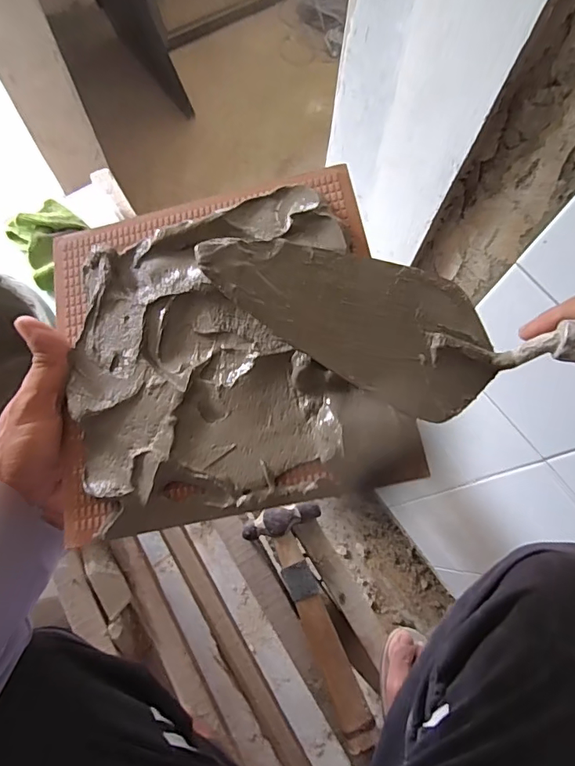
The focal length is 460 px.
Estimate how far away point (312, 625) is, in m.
0.566
